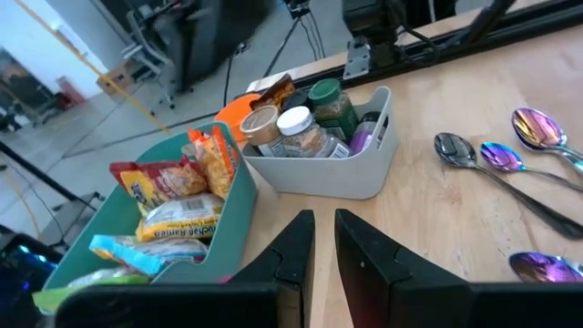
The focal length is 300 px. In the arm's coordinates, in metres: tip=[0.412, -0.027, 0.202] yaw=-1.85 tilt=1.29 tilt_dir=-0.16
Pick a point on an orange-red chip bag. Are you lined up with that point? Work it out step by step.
Orange-red chip bag: pixel (160, 178)
Going straight down, the gripper lands: below the picture
Error right in the picture ≈ -0.239 m
Error up in the picture ≈ 0.227 m
Picture right, in the arm's axes = (cos(yaw), sin(yaw)) = (cos(-1.85), sin(-1.85)) = (-0.276, -0.961)
Picture up, in the arm's axes = (-sin(yaw), cos(yaw)) = (0.961, -0.276)
Move = error right · picture right + error up · picture up = -0.239 · (-0.276, -0.961) + 0.227 · (0.961, -0.276) = (0.284, 0.167) m
New position = tip + move = (0.412, -0.027) + (0.284, 0.167) = (0.696, 0.140) m
Length of the move = √(0.284² + 0.167²) = 0.329 m
Lined up (within 0.02 m)? 0.329 ≥ 0.02, so no
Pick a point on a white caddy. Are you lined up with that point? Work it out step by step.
White caddy: pixel (318, 173)
Going straight down, the gripper lands: below the picture
Error right in the picture ≈ -0.037 m
Error up in the picture ≈ 0.207 m
Picture right, in the arm's axes = (cos(yaw), sin(yaw)) = (cos(-1.85), sin(-1.85)) = (-0.276, -0.961)
Picture up, in the arm's axes = (-sin(yaw), cos(yaw)) = (0.961, -0.276)
Move = error right · picture right + error up · picture up = -0.037 · (-0.276, -0.961) + 0.207 · (0.961, -0.276) = (0.209, -0.022) m
New position = tip + move = (0.412, -0.027) + (0.209, -0.022) = (0.621, -0.049) m
Length of the move = √(0.209² + (-0.022)²) = 0.210 m
Lined up (within 0.02 m)? 0.210 ≥ 0.02, so no
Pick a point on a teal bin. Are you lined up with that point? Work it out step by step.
Teal bin: pixel (231, 219)
Going straight down, the gripper lands: below the picture
Error right in the picture ≈ -0.157 m
Error up in the picture ≈ 0.180 m
Picture right, in the arm's axes = (cos(yaw), sin(yaw)) = (cos(-1.85), sin(-1.85)) = (-0.276, -0.961)
Picture up, in the arm's axes = (-sin(yaw), cos(yaw)) = (0.961, -0.276)
Move = error right · picture right + error up · picture up = -0.157 · (-0.276, -0.961) + 0.180 · (0.961, -0.276) = (0.216, 0.101) m
New position = tip + move = (0.412, -0.027) + (0.216, 0.101) = (0.628, 0.074) m
Length of the move = √(0.216² + 0.101²) = 0.238 m
Lined up (within 0.02 m)? 0.238 ≥ 0.02, so no
